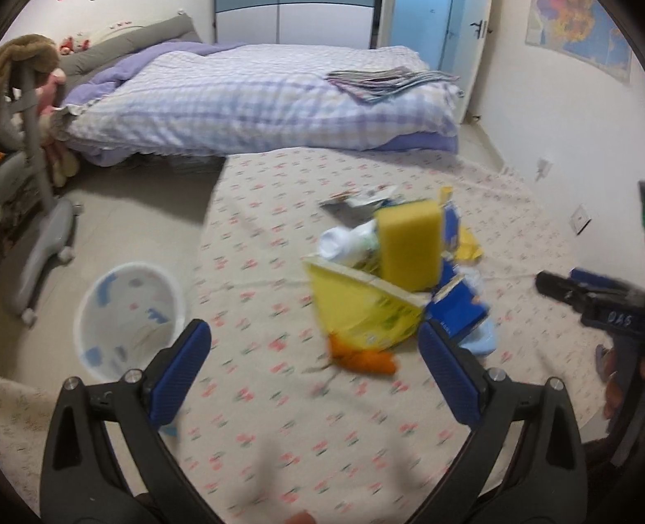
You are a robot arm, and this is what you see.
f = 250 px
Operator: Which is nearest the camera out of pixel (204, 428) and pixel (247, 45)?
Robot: Pixel (204, 428) is the nearer one.
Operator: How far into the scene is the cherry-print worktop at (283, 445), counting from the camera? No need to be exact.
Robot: Depth: 181 millimeters.
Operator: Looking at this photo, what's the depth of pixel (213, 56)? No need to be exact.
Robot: The depth is 1033 millimeters.
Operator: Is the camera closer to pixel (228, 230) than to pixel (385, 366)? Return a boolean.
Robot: False
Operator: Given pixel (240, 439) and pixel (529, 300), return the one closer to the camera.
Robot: Pixel (240, 439).
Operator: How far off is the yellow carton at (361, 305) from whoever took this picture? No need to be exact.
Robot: 221 millimeters or so.
